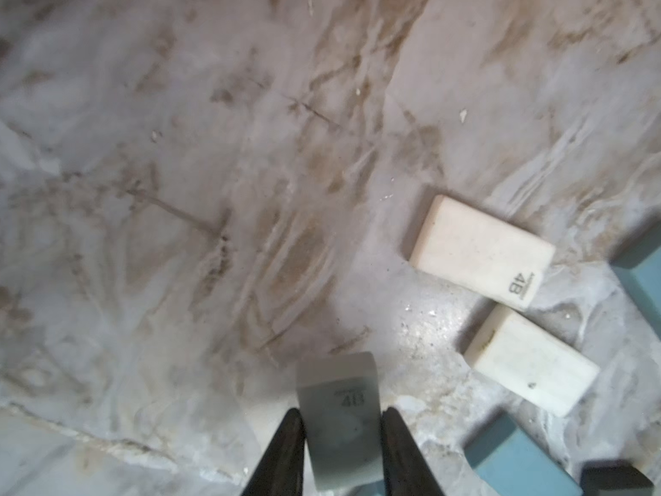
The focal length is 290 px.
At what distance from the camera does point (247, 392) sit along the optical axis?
0.373ft

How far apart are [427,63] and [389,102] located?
1.6 centimetres

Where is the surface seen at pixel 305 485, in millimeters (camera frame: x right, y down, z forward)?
(-10, 95, 120)

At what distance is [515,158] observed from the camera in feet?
0.32

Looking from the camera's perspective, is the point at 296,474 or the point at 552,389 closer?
the point at 296,474

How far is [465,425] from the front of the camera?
0.378 ft

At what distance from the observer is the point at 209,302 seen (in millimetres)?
107

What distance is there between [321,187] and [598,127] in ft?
0.31

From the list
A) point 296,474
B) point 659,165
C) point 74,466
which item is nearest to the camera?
point 296,474

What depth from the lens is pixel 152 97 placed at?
96mm

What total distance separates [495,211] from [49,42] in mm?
150

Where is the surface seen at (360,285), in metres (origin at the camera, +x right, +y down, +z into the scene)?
(0.011, 0.013, 0.105)

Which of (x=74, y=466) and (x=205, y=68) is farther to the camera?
(x=74, y=466)

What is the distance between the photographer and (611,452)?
0.12 meters

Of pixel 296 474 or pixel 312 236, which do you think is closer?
pixel 296 474

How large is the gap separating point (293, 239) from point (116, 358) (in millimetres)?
80

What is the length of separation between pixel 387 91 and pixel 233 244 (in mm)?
70

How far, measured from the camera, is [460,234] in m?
0.09

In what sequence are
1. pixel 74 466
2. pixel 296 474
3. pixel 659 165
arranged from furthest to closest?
1. pixel 74 466
2. pixel 659 165
3. pixel 296 474

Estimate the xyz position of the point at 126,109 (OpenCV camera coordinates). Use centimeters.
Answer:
(-6.4, -4.1, 9.6)

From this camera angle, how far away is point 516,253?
9.3cm

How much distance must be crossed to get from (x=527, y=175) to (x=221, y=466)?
0.16 m

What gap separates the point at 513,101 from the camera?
94 millimetres
